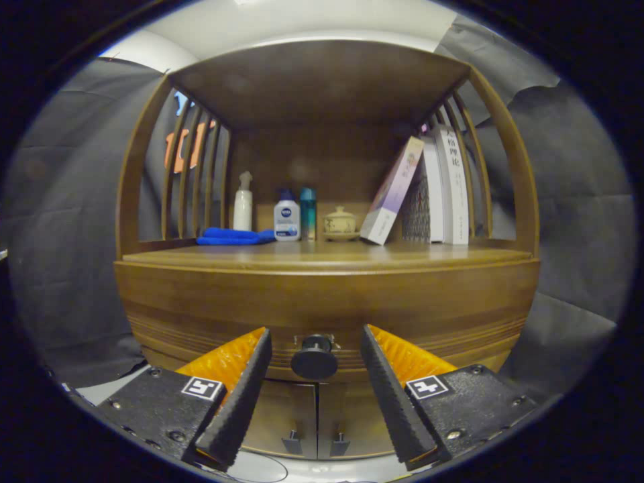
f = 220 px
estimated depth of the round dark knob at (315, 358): 140 millimeters.
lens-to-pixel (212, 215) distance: 469 millimeters.
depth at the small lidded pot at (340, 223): 448 millimeters.
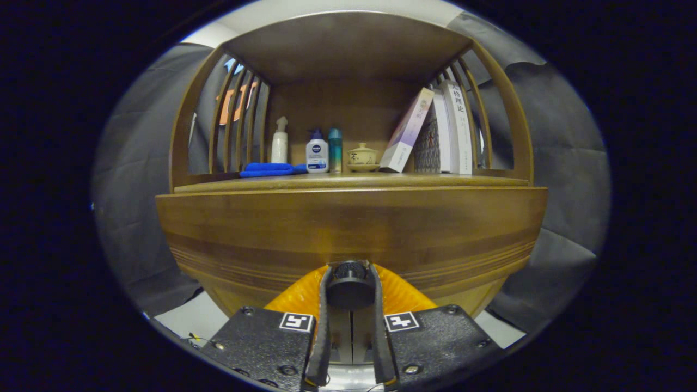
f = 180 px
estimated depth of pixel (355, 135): 490 millimeters.
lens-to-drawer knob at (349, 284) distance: 110 millimeters.
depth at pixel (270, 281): 168 millimeters.
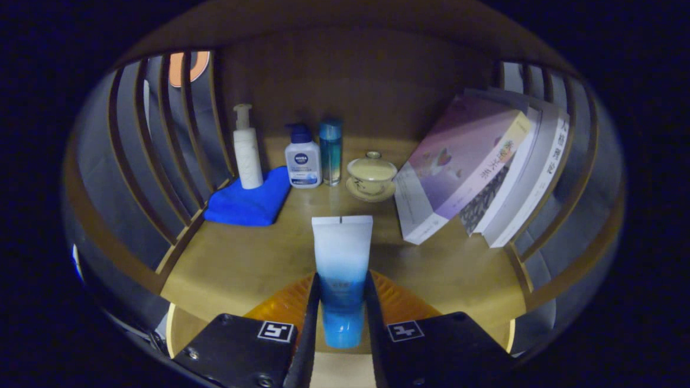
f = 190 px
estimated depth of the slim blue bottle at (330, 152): 325 millimeters.
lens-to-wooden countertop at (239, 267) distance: 203 millimeters.
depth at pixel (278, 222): 282 millimeters.
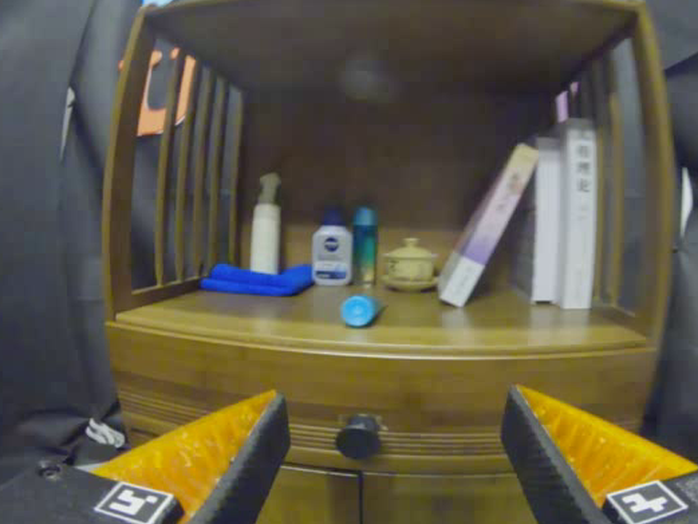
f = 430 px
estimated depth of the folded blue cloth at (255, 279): 600 millimeters.
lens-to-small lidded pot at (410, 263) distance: 627 millimeters.
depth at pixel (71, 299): 1158 millimeters.
